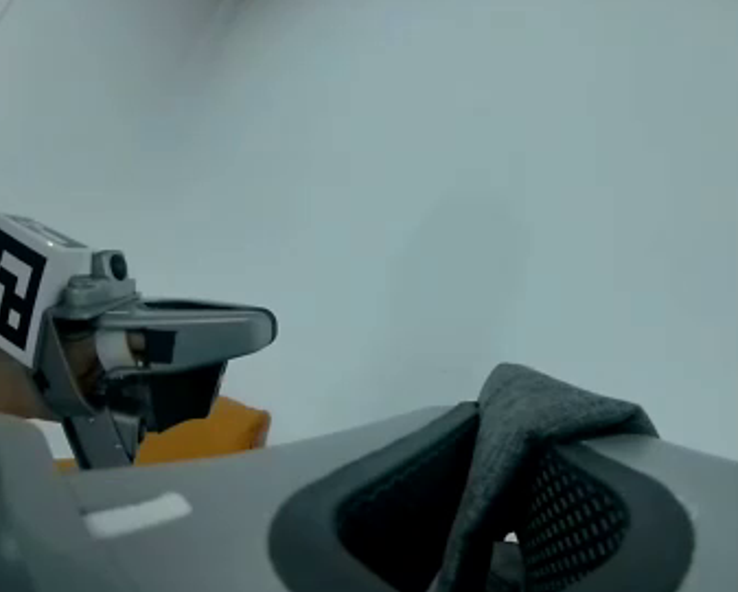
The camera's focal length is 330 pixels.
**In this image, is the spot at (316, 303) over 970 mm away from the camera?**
No

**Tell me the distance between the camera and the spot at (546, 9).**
Approximately 492 mm

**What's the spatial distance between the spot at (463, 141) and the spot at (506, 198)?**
Approximately 158 mm

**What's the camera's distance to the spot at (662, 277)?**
Approximately 347 mm

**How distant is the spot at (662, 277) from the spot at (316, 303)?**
Approximately 649 mm

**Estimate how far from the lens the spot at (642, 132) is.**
Approximately 370 mm

